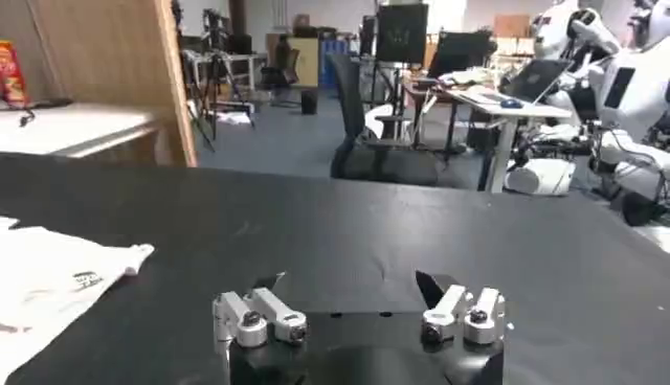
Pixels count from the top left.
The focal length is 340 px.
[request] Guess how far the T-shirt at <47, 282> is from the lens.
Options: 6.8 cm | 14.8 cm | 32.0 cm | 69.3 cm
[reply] 32.0 cm
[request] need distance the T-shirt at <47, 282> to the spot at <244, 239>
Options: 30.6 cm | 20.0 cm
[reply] 20.0 cm
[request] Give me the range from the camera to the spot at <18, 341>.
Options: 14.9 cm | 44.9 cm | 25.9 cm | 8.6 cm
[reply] 25.9 cm
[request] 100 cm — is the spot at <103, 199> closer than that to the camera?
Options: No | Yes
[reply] Yes
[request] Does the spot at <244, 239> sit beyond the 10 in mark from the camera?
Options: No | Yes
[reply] Yes
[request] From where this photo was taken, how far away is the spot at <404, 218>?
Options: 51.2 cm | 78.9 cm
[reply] 51.2 cm
